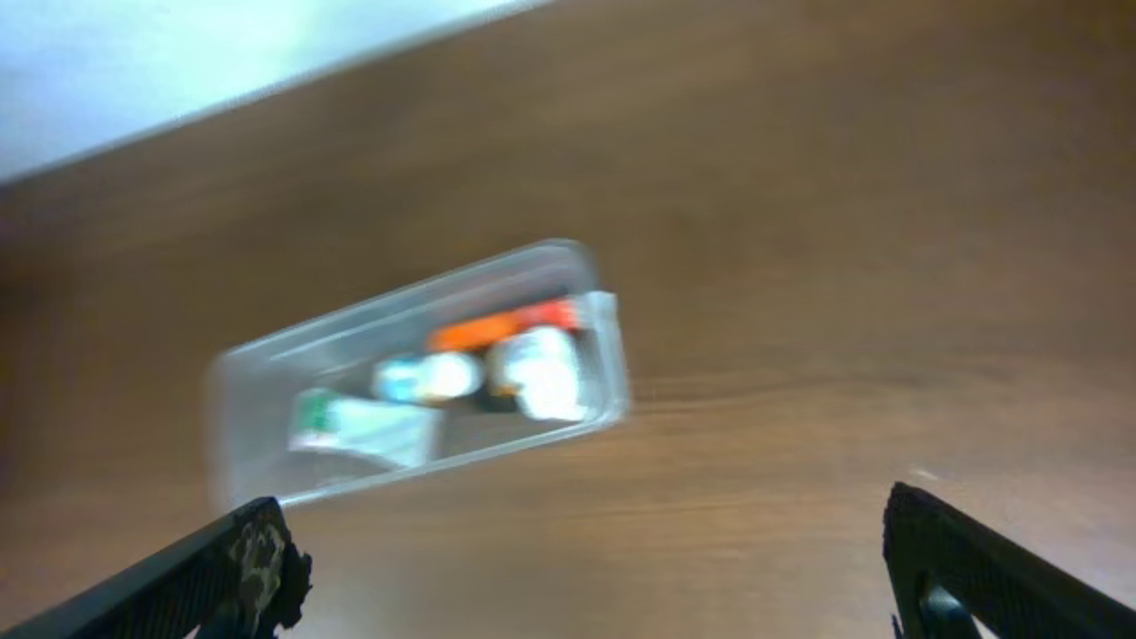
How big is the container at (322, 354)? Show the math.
Real size: about 33.8 cm
Edge pixels: (215, 427), (616, 324)
Size in the image = sqrt((616 - 215)^2 + (427 - 324)^2) = 414 px
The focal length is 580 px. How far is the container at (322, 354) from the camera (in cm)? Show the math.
Depth = focal length * real size / size in the image = 580 * 33.8 / 414 = 47.4 cm
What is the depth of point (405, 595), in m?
0.479
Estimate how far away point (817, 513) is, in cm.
40.1
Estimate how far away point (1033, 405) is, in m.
0.376
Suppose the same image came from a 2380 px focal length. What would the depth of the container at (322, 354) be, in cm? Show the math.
Depth = focal length * real size / size in the image = 2380 * 33.8 / 414 = 194.3 cm
